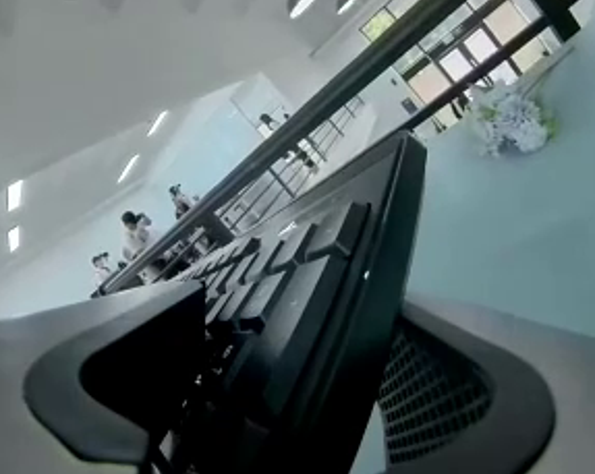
distance camera to the keyboard @ (314, 280) (mm): 95
Euclidean the spot at pixel (374, 54)–the keyboard @ (314, 280) (mm): 762
excess range of the spot at pixel (473, 96) relative to the spot at pixel (322, 282) (mm): 320
lens-to-spot at pixel (386, 50) distance (mm): 658
